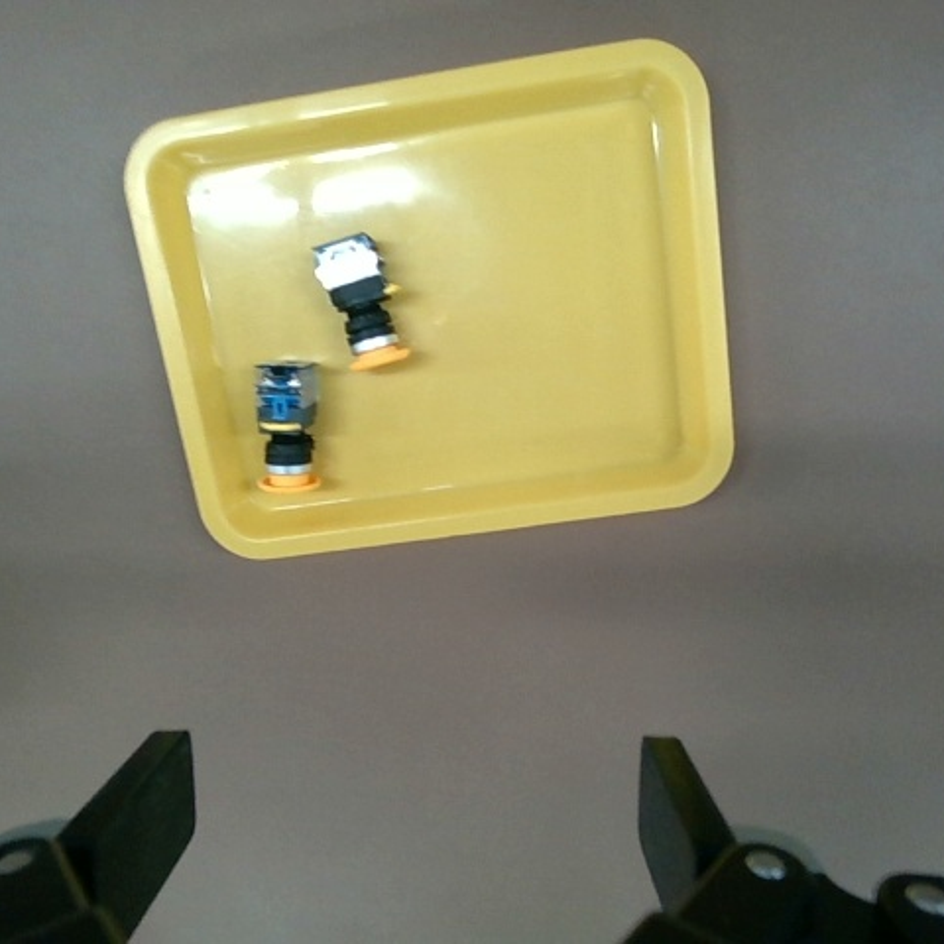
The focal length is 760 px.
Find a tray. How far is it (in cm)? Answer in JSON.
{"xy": [569, 295], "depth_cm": 46.9}
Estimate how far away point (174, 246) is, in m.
0.456
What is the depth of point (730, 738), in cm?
53.1
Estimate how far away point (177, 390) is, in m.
0.462
